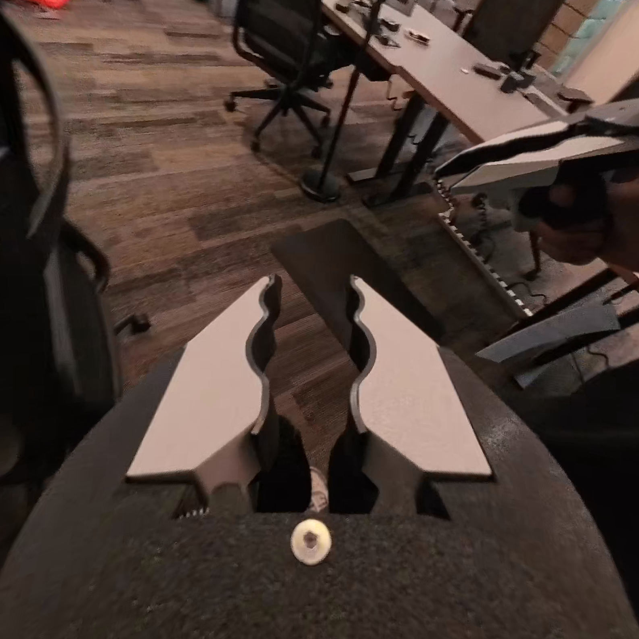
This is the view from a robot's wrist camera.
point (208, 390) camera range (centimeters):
8
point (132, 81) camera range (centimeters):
192
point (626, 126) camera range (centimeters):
21
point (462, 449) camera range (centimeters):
7
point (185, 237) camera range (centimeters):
147
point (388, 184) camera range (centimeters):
207
